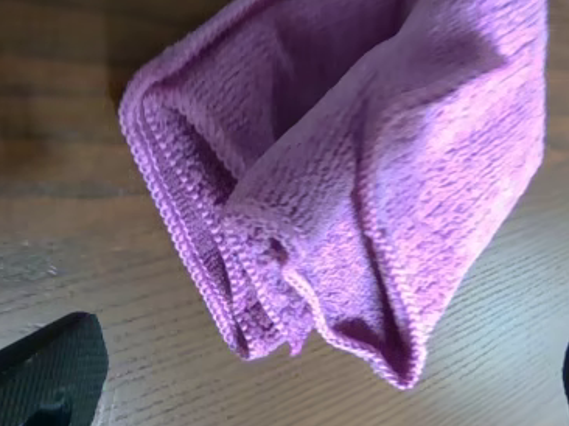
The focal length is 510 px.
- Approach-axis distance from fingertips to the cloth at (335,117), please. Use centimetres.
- 4.2 centimetres from the fingertips.
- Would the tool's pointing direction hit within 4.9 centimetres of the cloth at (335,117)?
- Yes.
